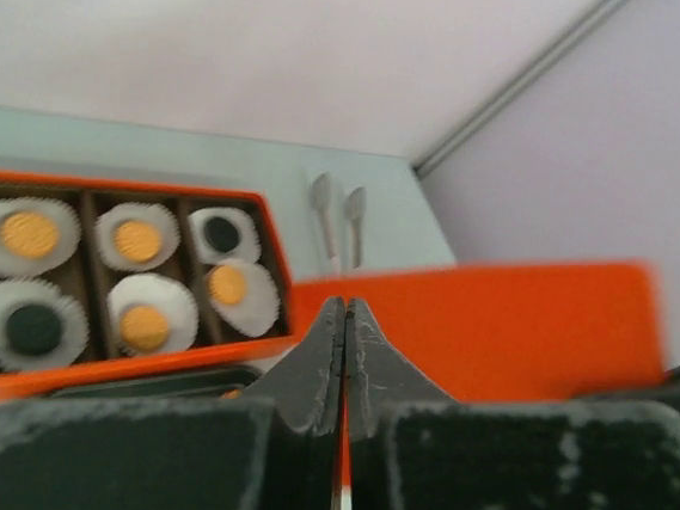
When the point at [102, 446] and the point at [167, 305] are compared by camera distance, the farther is the point at [167, 305].
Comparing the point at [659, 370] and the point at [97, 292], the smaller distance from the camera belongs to the point at [659, 370].
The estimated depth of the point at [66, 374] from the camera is 43 cm.
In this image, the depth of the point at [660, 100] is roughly 73 cm.
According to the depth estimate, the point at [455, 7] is 68 cm from the camera.
